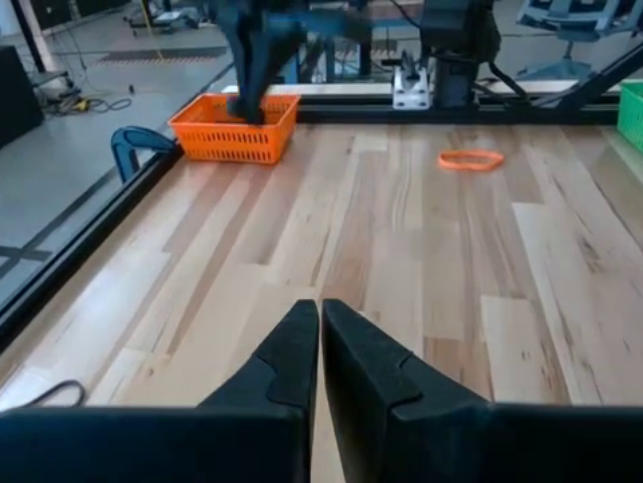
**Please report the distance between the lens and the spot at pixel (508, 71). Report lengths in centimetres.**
Its depth is about 315.5 centimetres.

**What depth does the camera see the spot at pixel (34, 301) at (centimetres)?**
I'd estimate 35.2 centimetres.

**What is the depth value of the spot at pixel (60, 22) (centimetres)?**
It's about 500.8 centimetres away.

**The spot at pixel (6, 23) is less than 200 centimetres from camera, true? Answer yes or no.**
no

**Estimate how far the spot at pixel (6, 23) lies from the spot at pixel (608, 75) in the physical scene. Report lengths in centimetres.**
approx 529.6 centimetres

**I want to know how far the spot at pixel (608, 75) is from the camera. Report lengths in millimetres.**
Close to 569 millimetres.

